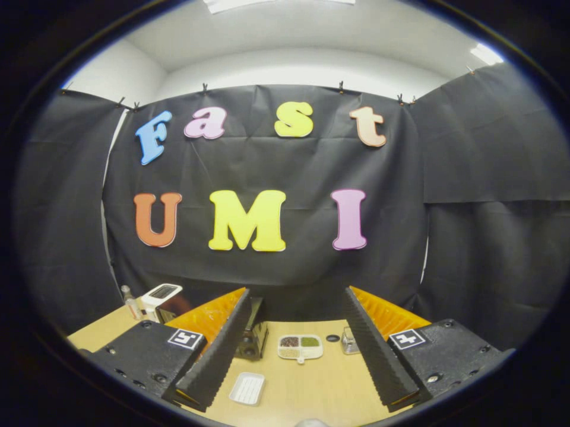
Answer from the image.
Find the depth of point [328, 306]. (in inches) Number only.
31.0
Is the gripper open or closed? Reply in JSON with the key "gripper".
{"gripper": "open"}
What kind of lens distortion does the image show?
The image has a wide-angle fisheye look, with curved edges and dark corners.
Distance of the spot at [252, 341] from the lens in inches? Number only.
16.3
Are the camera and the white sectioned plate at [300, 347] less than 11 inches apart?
no
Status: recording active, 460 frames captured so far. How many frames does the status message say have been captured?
The status message says 460 frames have been captured.
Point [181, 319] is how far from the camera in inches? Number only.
3.4
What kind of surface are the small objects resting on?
They are resting on a light wood-coloured tabletop.
